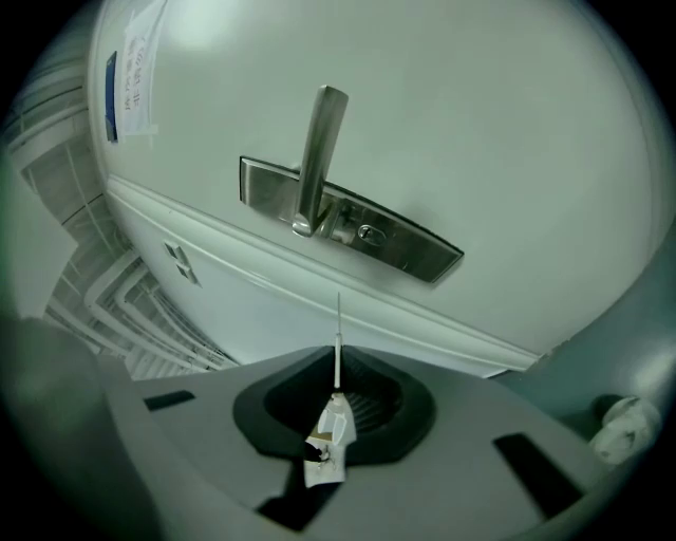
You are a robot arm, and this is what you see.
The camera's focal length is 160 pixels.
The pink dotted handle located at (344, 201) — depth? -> This image doesn't seem to have a pink dotted handle in it.
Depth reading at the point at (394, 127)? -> I'd say 12 cm.
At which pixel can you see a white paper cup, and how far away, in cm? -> There isn't a white paper cup in this view.
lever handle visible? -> Yes
